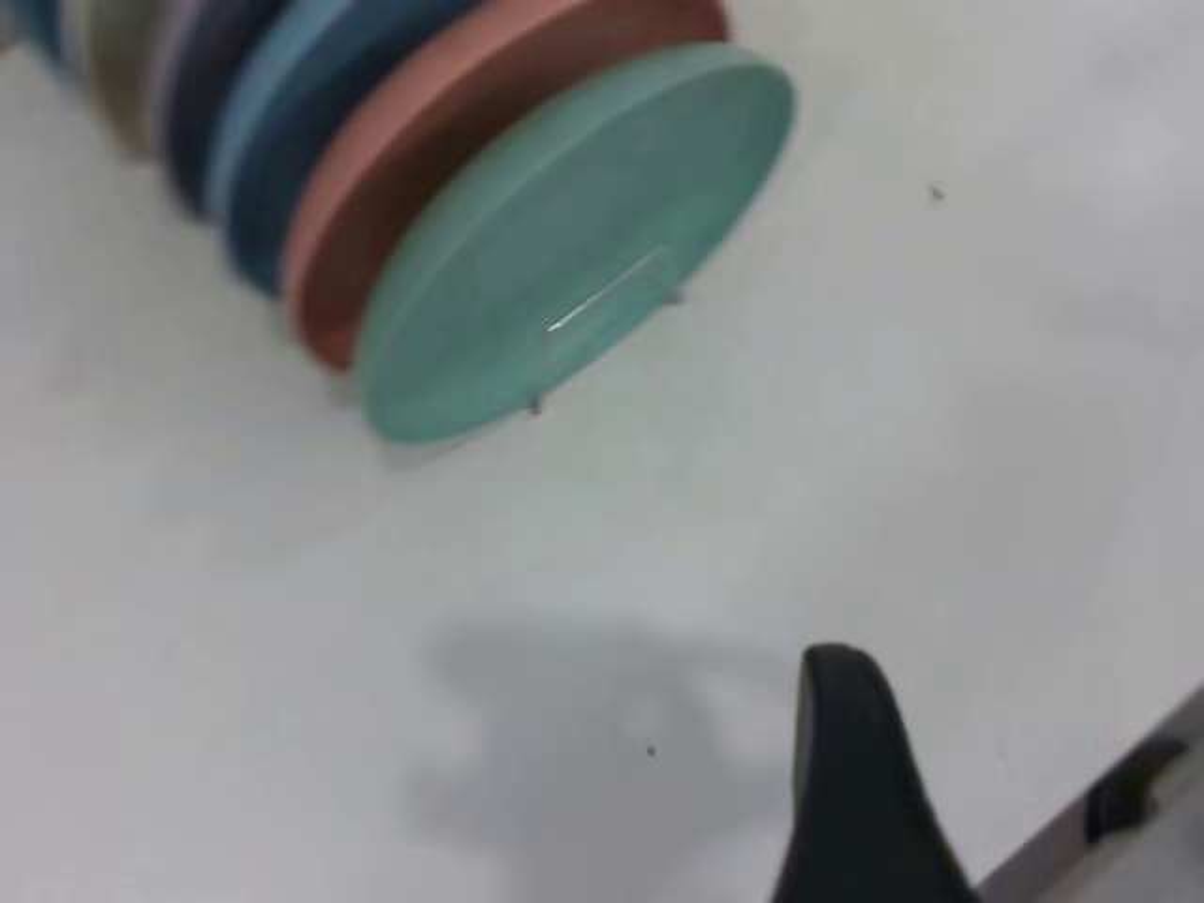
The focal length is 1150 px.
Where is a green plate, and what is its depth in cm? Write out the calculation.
Location: (567, 234)
Edge pixels: (367, 413), (761, 58)
Size in pixels = √((761 - 367)² + (413 - 58)²) = 530 px
Physical size ≈ 18.2 cm
Depth = focal length × physical size / size in pixels = 1150 × 18.2 / 530 = 39.5 cm
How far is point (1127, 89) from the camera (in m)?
0.552
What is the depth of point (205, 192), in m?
0.406
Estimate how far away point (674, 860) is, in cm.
50.5
